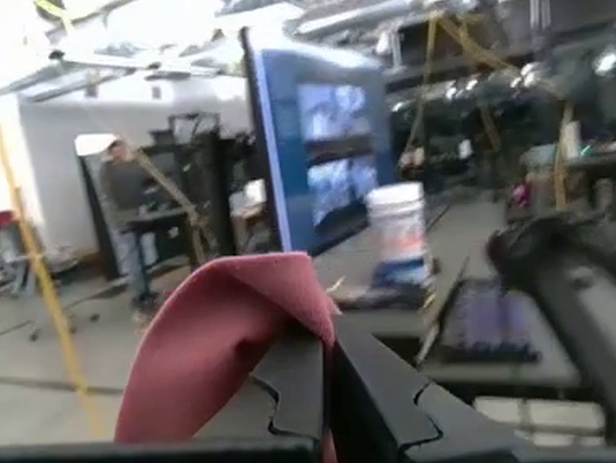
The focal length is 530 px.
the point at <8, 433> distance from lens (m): 2.9
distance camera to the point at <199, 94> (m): 5.5
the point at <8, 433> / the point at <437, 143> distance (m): 4.2
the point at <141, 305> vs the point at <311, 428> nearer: point at <311, 428>
